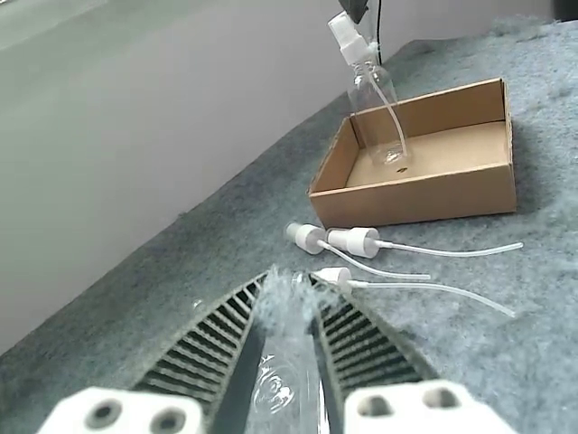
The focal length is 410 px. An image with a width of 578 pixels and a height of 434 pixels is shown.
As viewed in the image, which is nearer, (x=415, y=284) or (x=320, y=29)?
(x=415, y=284)

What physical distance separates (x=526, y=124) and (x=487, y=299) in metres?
0.212

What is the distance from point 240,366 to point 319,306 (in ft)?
0.091

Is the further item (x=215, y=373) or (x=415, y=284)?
(x=415, y=284)

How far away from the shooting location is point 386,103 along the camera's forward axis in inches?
15.10

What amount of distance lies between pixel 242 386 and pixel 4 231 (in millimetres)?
420

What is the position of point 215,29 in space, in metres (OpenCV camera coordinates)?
(-0.091, -0.229, 0.503)

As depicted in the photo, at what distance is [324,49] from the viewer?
2.017ft

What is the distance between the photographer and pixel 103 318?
0.405 m

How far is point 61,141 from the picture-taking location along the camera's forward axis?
428 mm

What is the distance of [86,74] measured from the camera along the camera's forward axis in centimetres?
42.8

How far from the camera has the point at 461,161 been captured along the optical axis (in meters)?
0.371

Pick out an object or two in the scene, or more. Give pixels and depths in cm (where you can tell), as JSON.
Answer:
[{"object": "cardboard box", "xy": [425, 194], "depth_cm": 30.9}, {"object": "clear bottle", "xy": [284, 362]}]

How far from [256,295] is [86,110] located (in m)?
0.400

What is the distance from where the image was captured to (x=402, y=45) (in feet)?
2.322

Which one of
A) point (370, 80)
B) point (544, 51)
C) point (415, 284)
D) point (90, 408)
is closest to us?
point (90, 408)

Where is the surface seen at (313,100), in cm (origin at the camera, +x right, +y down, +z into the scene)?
(3.8, -17.6, 62.4)

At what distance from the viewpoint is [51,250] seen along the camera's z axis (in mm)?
442
